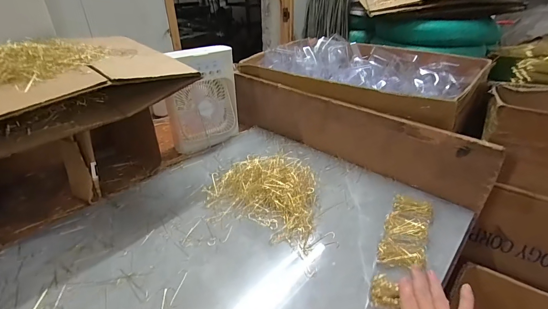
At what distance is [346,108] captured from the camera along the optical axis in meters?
0.716

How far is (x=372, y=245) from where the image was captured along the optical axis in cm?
52.6

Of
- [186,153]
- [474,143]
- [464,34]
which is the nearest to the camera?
[474,143]

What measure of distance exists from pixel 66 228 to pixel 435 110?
29.63 inches

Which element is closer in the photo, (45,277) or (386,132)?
(45,277)

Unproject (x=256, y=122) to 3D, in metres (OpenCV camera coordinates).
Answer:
(-0.053, -0.098, 0.962)

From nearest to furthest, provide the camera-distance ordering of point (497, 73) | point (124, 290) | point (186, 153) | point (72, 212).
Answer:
point (124, 290)
point (72, 212)
point (186, 153)
point (497, 73)

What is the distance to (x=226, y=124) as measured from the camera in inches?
35.39

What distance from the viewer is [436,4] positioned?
3.864 feet

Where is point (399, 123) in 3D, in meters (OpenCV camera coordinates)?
(0.262, -0.063, 0.640)

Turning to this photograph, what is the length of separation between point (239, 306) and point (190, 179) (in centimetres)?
34.7

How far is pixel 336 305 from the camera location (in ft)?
1.412

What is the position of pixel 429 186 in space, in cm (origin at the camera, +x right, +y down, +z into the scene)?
(33.6, 7.0, 65.9)

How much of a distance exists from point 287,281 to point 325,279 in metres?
0.057

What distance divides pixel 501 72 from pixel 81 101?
1.647 m

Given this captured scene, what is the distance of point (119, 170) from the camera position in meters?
0.756

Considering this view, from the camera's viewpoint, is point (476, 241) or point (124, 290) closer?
point (124, 290)

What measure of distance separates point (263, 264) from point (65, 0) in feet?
2.881

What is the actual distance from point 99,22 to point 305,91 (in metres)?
0.662

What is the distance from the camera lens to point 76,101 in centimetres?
55.7

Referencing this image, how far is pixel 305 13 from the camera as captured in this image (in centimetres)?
163.2

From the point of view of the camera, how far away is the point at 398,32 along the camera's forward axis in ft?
4.343

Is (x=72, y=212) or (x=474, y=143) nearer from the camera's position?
(x=474, y=143)
